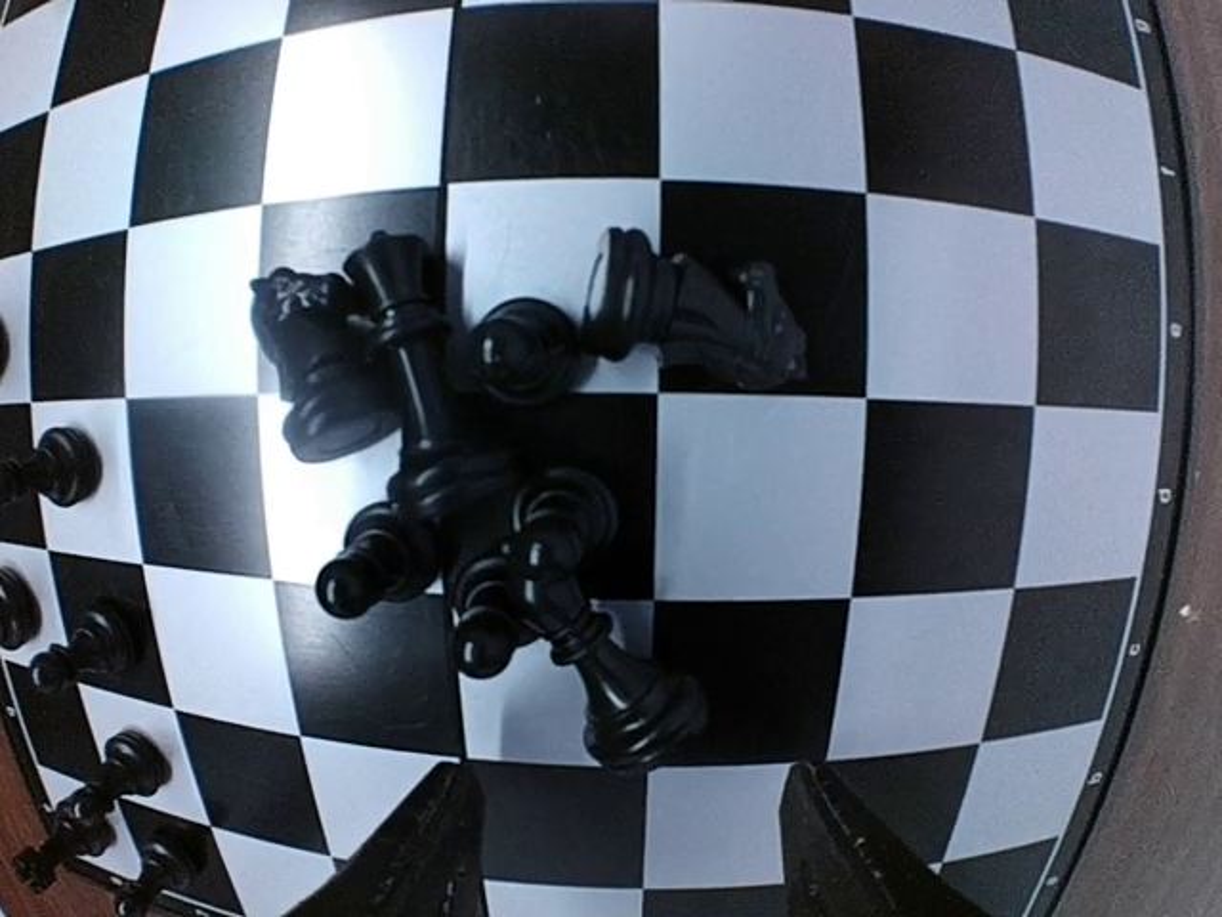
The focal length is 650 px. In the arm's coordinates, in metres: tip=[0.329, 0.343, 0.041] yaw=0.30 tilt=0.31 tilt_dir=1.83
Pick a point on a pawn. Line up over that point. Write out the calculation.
Pawn: pixel (104, 644)
Where the gripper would land: (630, 766)
Offset right in the picture ≈ -0.103 m
Offset up in the picture ≈ 0.019 m
Picture right, in the arm's axes = (cos(yaw), sin(yaw)) = (cos(0.30), sin(0.30)) = (0.955, 0.296)
Picture up, in the arm's axes = (-sin(yaw), cos(yaw)) = (-0.296, 0.955)
Move = offset right · picture right + offset up · picture up = -0.103 · (0.955, 0.296) + 0.019 · (-0.296, 0.955) = (-0.104, -0.012) m
Goal = tip + move = (0.329, 0.343) + (-0.104, -0.012) = (0.225, 0.331) m
Distance to move = √((-0.104)² + (-0.012)²) = 0.105 m
Lined up already (within 0.02 m)? 0.105 ≥ 0.02, so no
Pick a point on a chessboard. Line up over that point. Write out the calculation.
Chessboard: pixel (898, 554)
Where the gripper would land: (630, 766)
Offset right in the picture ≈ 0.043 m
Offset up in the picture ≈ 0.037 m
Picture right, in the arm's axes = (cos(yaw), sin(yaw)) = (cos(0.30), sin(0.30)) = (0.955, 0.296)
Picture up, in the arm's axes = (-sin(yaw), cos(yaw)) = (-0.296, 0.955)
Move = offset right · picture right + offset up · picture up = 0.043 · (0.955, 0.296) + 0.037 · (-0.296, 0.955) = (0.030, 0.048) m
Goal = tip + move = (0.329, 0.343) + (0.030, 0.048) = (0.359, 0.391) m
Distance to move = √(0.030² + 0.048²) = 0.057 m
Lined up already (within 0.02 m)? 0.057 ≥ 0.02, so no
